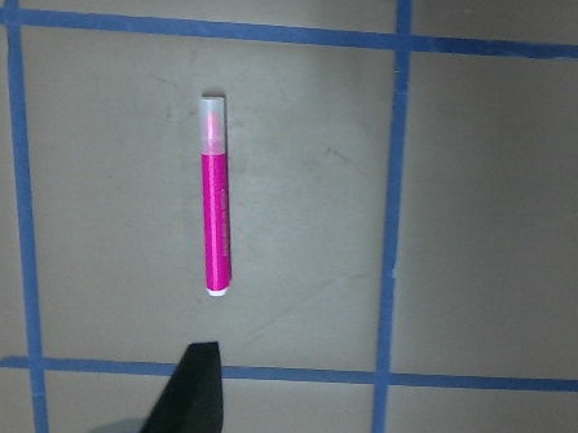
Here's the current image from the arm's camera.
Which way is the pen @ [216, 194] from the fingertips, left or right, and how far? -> left: 10.5 centimeters
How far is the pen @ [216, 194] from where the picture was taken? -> 39.5 centimeters
